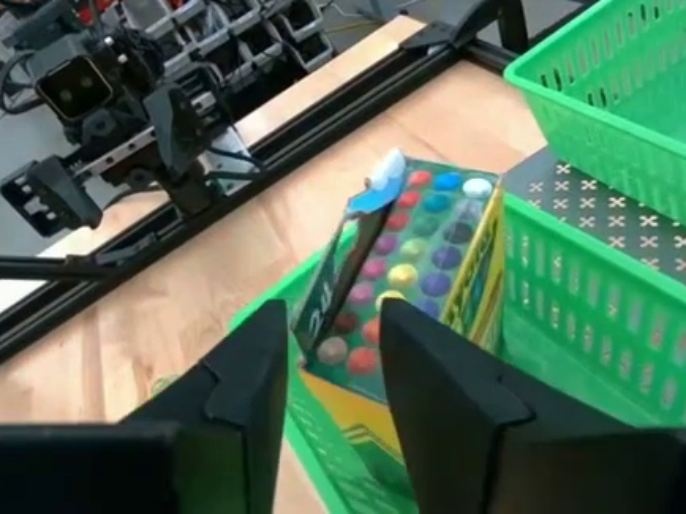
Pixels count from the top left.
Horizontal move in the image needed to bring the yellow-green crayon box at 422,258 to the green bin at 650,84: right.
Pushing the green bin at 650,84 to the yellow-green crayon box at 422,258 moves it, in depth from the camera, closer
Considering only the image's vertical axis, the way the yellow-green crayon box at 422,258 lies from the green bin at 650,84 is down.
